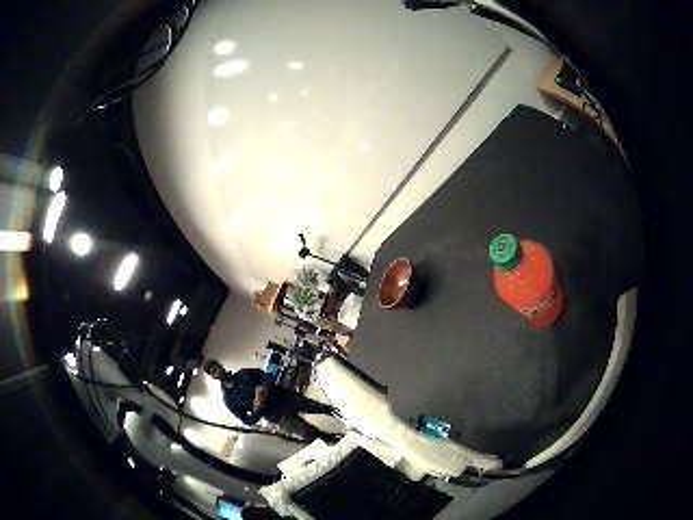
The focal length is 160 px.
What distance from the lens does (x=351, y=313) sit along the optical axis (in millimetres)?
1389

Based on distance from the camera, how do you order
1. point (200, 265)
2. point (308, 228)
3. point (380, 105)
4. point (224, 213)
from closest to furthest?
point (380, 105) < point (308, 228) < point (224, 213) < point (200, 265)

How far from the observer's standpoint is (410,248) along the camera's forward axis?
763 millimetres

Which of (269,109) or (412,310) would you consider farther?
(269,109)

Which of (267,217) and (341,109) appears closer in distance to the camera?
(341,109)

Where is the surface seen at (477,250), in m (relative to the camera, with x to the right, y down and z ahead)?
(0.352, -0.017, 0.385)

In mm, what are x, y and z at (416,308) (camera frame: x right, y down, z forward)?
(233, 175, 527)

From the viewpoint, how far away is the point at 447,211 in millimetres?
600

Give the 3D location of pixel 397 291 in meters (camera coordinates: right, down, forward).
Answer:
(0.196, 0.136, 0.637)

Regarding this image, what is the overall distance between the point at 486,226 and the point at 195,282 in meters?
5.562

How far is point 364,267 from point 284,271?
1247 mm

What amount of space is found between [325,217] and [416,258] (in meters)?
0.731

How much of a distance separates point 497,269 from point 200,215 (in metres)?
2.730

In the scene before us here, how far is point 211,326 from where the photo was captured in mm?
4173

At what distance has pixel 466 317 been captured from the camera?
0.331 meters

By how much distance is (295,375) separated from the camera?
4.151m

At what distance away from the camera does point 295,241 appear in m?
1.545

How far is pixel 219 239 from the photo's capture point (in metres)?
2.129

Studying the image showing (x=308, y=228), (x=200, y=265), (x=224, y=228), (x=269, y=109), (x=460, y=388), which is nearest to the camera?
(x=460, y=388)

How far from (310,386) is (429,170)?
4.806 meters

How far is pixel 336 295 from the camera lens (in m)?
1.718

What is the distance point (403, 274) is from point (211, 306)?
19.201 feet

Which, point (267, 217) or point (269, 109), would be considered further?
point (267, 217)
